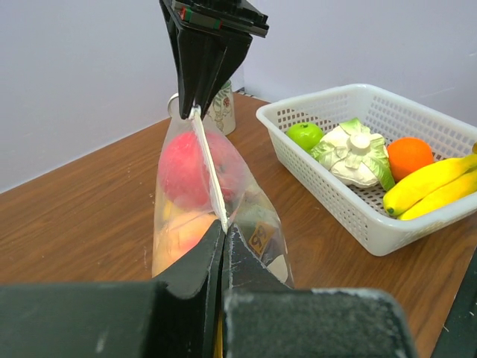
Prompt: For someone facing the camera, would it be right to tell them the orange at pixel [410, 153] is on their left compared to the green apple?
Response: yes

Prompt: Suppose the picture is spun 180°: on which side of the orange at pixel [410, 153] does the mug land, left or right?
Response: right

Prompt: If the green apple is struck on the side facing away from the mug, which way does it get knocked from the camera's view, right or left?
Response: left

